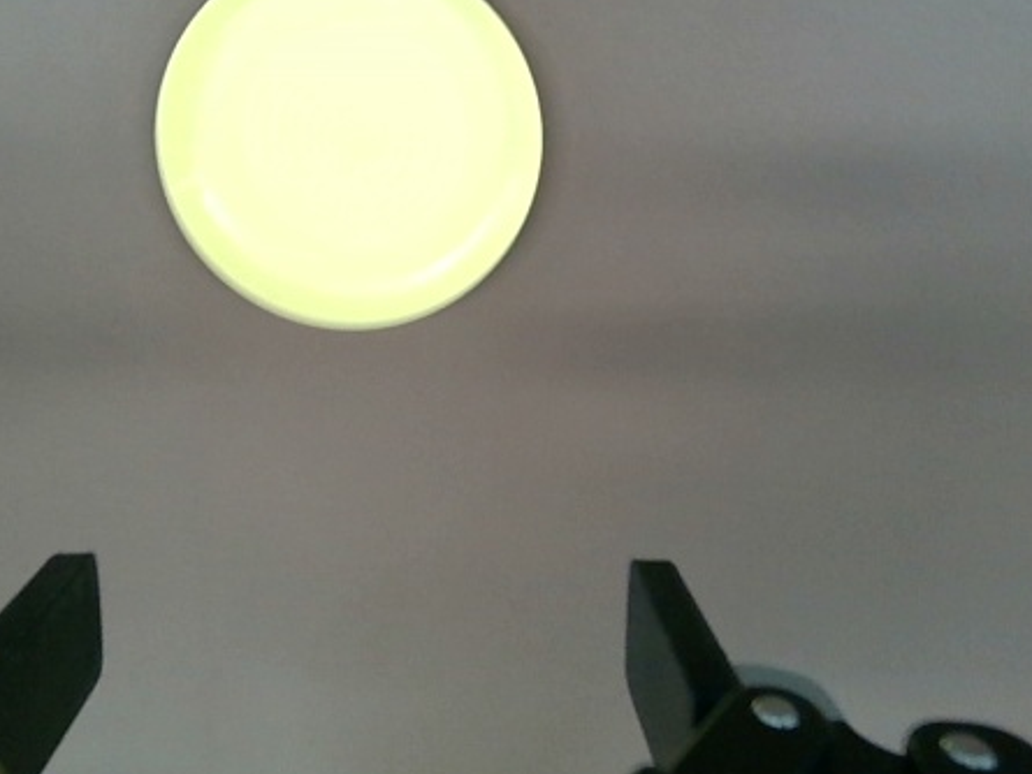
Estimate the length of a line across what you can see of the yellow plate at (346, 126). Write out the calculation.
True span ≈ 18.7 cm
Edges: (215, 270), (484, 1)
Span in the image = sqrt((484 - 215)^2 + (270 - 1)^2) = 380 px
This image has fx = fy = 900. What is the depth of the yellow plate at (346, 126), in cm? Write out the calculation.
Distance = focal length * true span / span in the image = 900 * 18.7 / 380 = 44.3 cm
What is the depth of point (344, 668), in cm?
52.5
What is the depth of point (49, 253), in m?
0.462
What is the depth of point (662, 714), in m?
0.126
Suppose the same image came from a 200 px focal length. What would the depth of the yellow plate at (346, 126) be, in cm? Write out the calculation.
Distance = focal length * true span / span in the image = 200 * 18.7 / 380 = 9.8 cm
